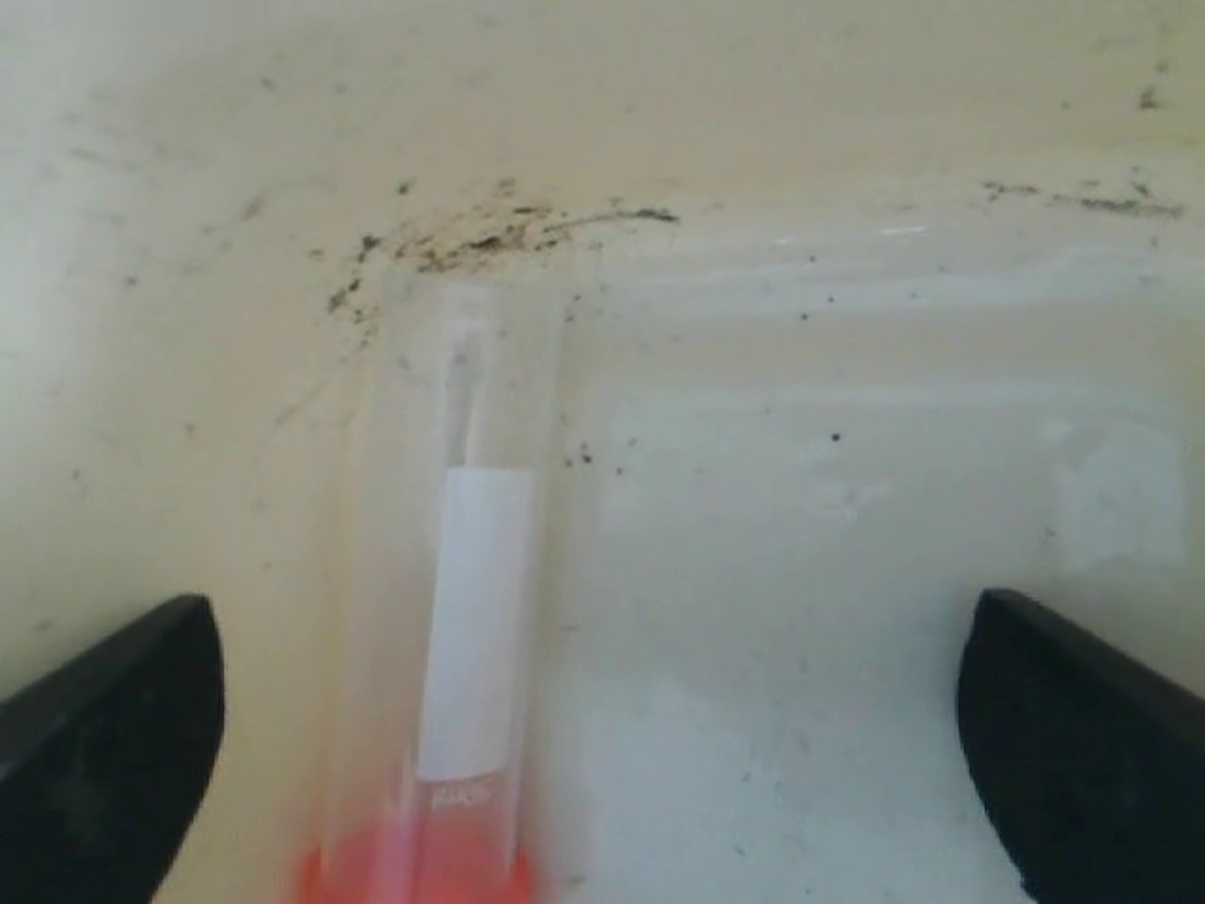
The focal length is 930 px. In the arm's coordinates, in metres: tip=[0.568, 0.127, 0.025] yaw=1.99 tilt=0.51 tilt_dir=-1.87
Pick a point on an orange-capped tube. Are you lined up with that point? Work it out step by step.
Orange-capped tube: at (464, 624)
Going straight down, the gripper lands at: (645, 623)
Offset right in the image ~ -0.021 m
Offset up in the image ~ 0.002 m
Image right, in the arm's axes = (cos(yaw), sin(yaw)) = (cos(1.99), sin(1.99)) = (-0.407, 0.913)
Image up, in the arm's axes = (-sin(yaw), cos(yaw)) = (-0.913, -0.407)
Move = offset right * image right + offset up * image up = -0.021 * (-0.407, 0.913) + 0.002 * (-0.913, -0.407) = (0.007, -0.020) m
Goal = tip + move = (0.568, 0.127) + (0.007, -0.020) = (0.575, 0.107) m
Distance to move = sqrt(0.007**2 + (-0.020)**2) = 0.021 m
Lined up (within 0.02 m)? 0.021 >= 0.02, so no
